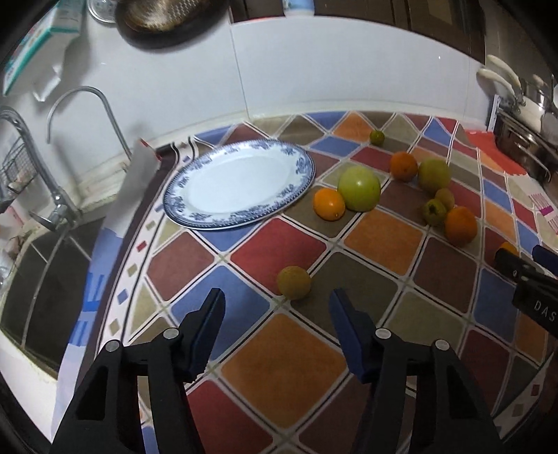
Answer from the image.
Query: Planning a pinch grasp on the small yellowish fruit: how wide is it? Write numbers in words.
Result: Twenty-six millimetres
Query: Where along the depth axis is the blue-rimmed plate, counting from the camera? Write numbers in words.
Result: Two hundred eighty-five millimetres
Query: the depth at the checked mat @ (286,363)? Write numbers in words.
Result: One hundred thirty-three millimetres
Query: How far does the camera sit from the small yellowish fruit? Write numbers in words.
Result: One hundred fifty-five millimetres
